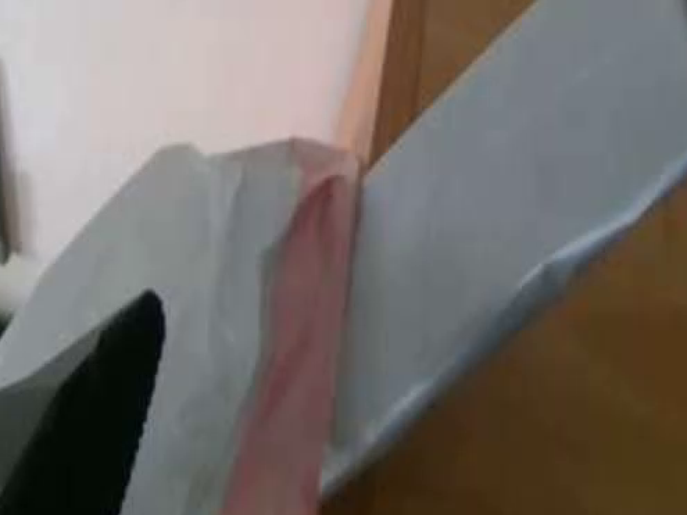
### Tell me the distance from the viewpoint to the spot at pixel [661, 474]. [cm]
Looking through the camera, the spot at pixel [661, 474] is about 17.8 centimetres away.

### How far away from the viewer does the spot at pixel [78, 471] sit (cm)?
The spot at pixel [78, 471] is at a depth of 10.3 centimetres.

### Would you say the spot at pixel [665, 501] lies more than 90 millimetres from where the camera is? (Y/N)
Y

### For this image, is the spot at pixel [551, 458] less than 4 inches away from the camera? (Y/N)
N

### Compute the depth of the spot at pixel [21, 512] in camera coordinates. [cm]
The depth of the spot at pixel [21, 512] is 8.9 centimetres.

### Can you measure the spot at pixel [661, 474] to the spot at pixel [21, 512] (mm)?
Going straight from the spot at pixel [661, 474] to the spot at pixel [21, 512] covers 155 millimetres.

